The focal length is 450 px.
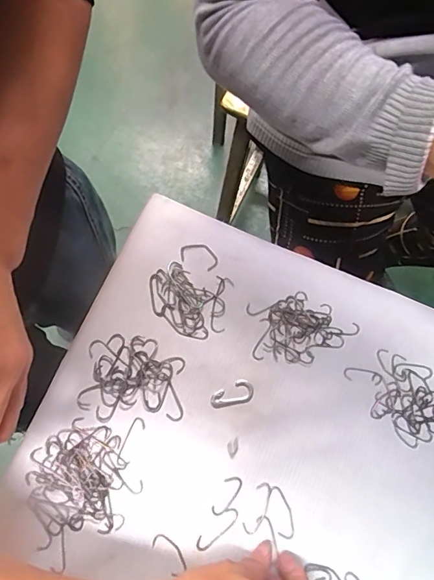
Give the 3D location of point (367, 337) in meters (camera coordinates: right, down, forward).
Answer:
(0.138, 0.043, 0.412)

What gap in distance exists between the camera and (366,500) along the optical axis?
374 mm

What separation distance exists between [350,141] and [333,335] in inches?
7.28

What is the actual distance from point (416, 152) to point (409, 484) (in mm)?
274

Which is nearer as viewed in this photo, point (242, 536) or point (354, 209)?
point (242, 536)

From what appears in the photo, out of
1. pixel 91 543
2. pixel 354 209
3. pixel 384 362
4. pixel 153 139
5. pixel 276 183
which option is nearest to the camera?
pixel 91 543

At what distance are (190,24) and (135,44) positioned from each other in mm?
230

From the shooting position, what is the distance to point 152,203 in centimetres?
43.8

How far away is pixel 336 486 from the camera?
375 millimetres

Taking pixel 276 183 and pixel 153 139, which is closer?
pixel 276 183

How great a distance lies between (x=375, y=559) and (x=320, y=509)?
5.7 cm

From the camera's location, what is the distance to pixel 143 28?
159.9 cm

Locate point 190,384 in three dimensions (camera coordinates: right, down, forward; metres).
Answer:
(-0.023, 0.082, 0.393)

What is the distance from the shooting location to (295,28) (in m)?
0.295

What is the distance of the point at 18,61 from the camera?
257 mm

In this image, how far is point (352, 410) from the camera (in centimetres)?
39.5

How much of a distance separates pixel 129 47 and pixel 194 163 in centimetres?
55.5

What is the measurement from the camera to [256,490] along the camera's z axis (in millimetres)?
372

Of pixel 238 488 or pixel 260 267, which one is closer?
pixel 238 488

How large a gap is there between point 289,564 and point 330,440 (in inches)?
3.95

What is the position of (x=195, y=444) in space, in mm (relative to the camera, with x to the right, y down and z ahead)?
(-18, 131, 380)

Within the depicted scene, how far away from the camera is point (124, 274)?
1.363 ft

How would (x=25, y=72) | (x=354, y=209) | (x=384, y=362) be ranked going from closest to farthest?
1. (x=25, y=72)
2. (x=384, y=362)
3. (x=354, y=209)
